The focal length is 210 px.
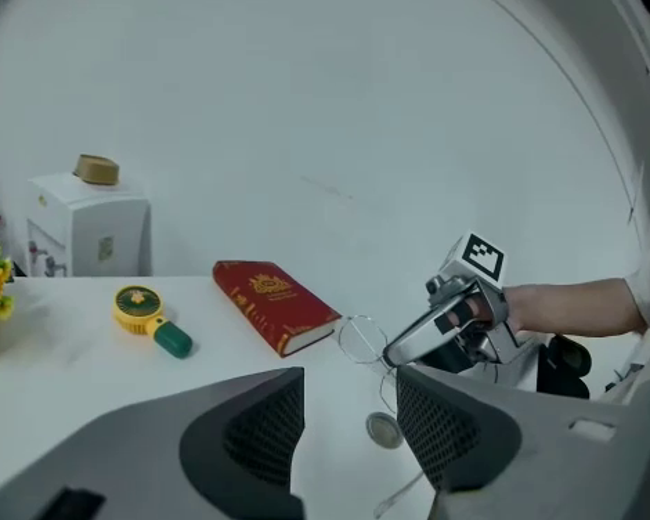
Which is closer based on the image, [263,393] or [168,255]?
[263,393]

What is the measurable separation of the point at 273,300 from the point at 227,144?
474 mm

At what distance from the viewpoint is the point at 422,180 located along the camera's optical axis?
0.58 meters

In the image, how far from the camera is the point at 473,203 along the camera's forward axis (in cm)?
58.9

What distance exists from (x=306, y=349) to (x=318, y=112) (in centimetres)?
61.4

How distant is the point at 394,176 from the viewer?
577 mm

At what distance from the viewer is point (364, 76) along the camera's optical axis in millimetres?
495

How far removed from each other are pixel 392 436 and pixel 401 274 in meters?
0.48

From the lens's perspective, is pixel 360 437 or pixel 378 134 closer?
pixel 360 437

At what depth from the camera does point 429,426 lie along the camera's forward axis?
61mm

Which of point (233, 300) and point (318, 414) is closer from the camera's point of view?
point (318, 414)

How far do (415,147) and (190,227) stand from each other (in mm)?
744

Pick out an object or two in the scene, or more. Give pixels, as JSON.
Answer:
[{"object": "glasses", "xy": [361, 339]}]

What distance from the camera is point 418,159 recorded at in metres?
0.56

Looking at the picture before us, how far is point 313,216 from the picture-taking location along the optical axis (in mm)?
613

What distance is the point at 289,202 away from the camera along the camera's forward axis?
1.979 ft

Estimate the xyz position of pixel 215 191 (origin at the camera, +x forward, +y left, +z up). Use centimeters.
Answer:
(59.6, 33.5, 20.5)

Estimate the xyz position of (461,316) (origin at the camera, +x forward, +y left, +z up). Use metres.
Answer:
(0.193, -0.146, -0.062)
